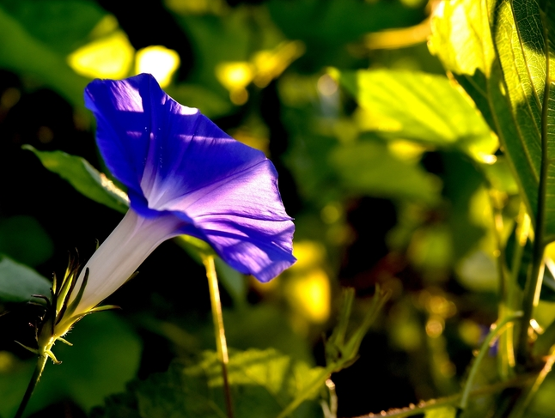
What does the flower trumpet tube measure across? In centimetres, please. approximately 5.1 cm
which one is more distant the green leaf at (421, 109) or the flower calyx the green leaf
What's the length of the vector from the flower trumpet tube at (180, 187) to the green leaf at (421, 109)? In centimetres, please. approximately 8.1 cm
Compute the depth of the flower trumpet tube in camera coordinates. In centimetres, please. approximately 17.8 cm
